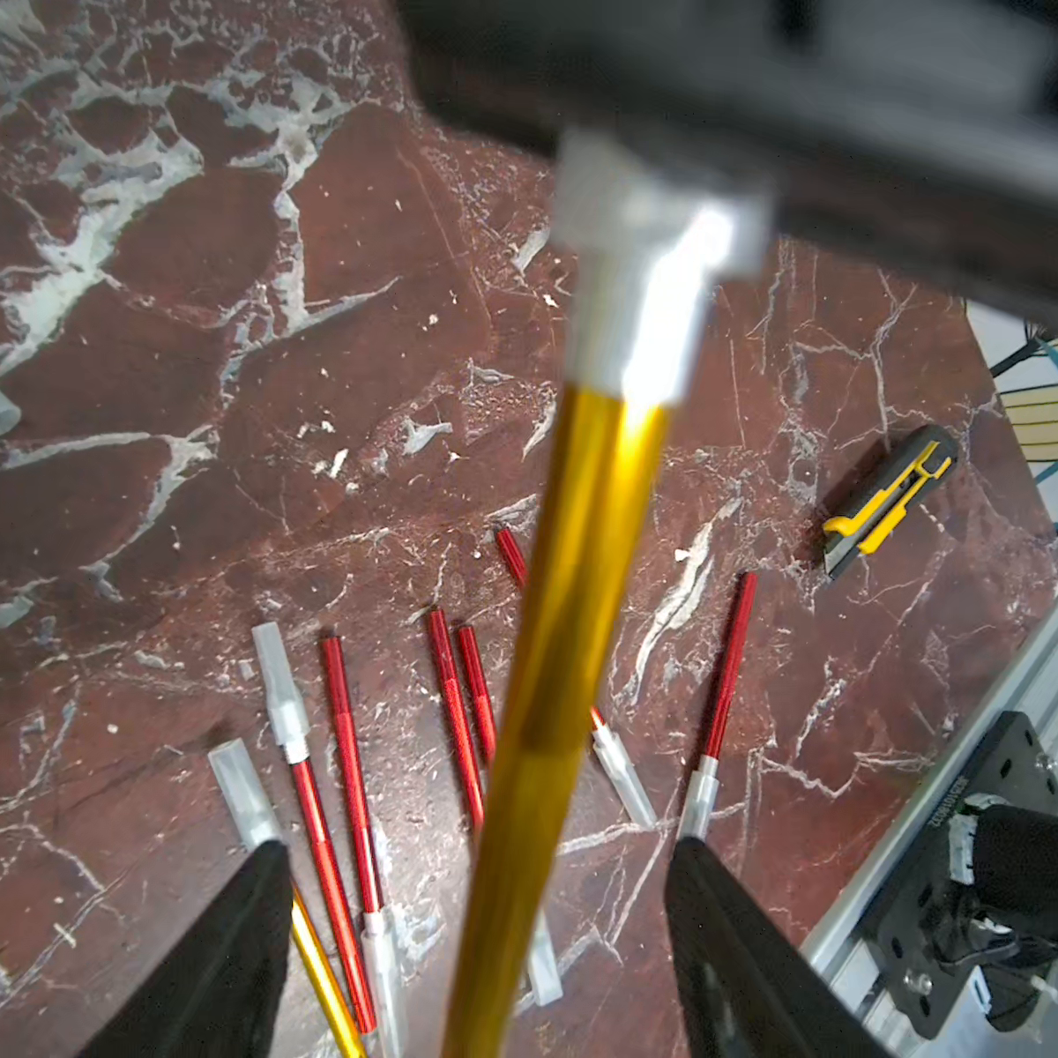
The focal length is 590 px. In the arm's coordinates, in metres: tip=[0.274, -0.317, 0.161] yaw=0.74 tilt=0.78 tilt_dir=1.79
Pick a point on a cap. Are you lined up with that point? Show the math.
Cap: pixel (288, 718)
Going straight down, the gripper lands at: (312, 743)
Error right in the image: about -0.008 m
Error up in the image: about 0.009 m
Image right, in the arm's axes = (cos(yaw), sin(yaw)) = (cos(0.74), sin(0.74)) = (0.738, 0.674)
Image up, in the arm's axes = (-sin(yaw), cos(yaw)) = (-0.674, 0.738)
Move = error right * image right + error up * image up = -0.008 * (0.738, 0.674) + 0.009 * (-0.674, 0.738) = (-0.012, 0.001) m
Target = tip + move = (0.274, -0.317) + (-0.012, 0.001) = (0.262, -0.316) m
Distance to move = sqrt((-0.012)^2 + 0.001^2) = 0.012 m
Lined up (within 0.02 m)? 0.012 < 0.02, so yes
